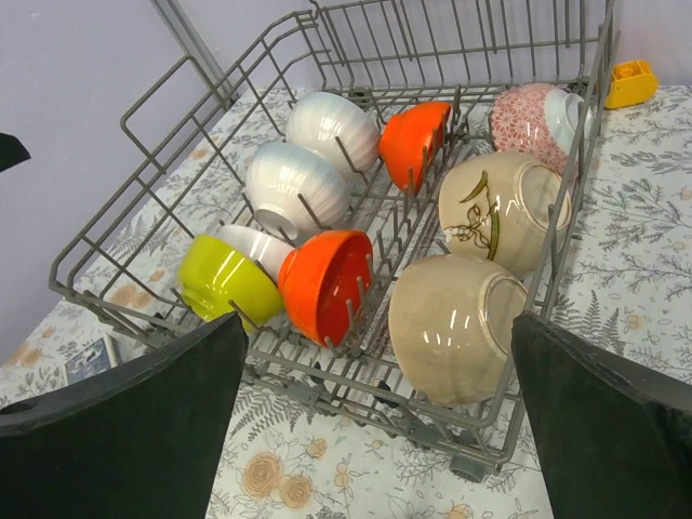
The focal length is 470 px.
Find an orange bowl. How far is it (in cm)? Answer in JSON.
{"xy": [322, 269], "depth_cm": 38.7}
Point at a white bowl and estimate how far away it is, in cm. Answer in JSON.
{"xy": [325, 118], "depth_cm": 51.2}
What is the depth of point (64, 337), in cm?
63.4
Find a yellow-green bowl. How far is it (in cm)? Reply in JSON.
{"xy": [221, 276], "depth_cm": 41.8}
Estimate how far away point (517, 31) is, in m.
0.590
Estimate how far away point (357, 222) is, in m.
0.575
